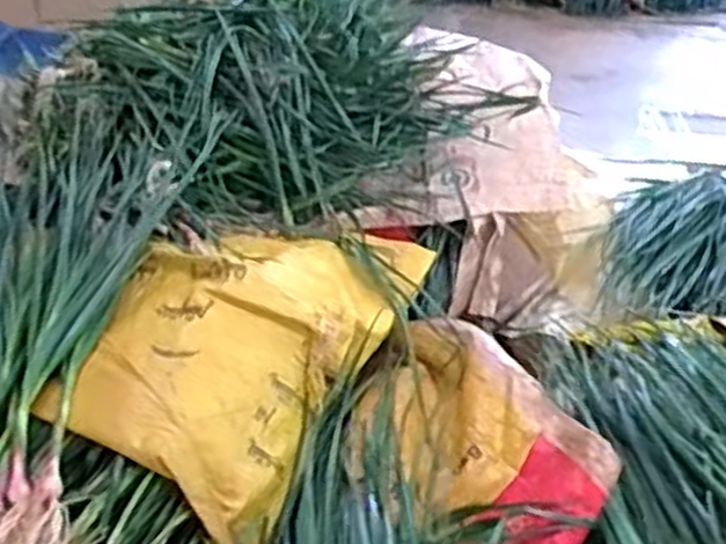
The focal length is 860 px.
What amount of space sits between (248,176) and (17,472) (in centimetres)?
50.0

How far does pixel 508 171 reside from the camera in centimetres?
111.5

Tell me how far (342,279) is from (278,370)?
0.532 ft

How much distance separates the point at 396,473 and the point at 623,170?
2.177 feet

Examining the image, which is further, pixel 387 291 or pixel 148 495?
pixel 387 291

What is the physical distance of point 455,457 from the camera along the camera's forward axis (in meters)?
0.826

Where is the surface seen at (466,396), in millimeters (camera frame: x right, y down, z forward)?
(103, 124, 861)

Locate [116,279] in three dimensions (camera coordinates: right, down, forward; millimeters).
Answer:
(-237, 7, 822)

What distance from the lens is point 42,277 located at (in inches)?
32.56

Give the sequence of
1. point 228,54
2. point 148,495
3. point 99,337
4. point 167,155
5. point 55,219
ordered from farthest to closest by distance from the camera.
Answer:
point 228,54 > point 167,155 > point 55,219 > point 99,337 > point 148,495

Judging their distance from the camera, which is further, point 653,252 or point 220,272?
point 653,252

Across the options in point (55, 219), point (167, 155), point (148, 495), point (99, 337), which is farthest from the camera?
point (167, 155)

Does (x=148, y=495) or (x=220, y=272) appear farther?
(x=220, y=272)

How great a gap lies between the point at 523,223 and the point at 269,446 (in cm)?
56.4

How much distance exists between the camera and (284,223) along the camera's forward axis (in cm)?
102.3

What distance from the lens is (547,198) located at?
1.126 meters

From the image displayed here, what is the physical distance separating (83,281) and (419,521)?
38.6 cm

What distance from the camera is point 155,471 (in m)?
0.669

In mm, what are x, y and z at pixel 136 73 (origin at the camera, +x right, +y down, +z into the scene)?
(-276, -242, 1051)

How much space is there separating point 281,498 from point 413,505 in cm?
12.8

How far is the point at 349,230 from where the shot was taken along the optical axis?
1046 mm

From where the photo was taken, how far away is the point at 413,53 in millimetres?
1142

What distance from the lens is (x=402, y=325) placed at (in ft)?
3.039
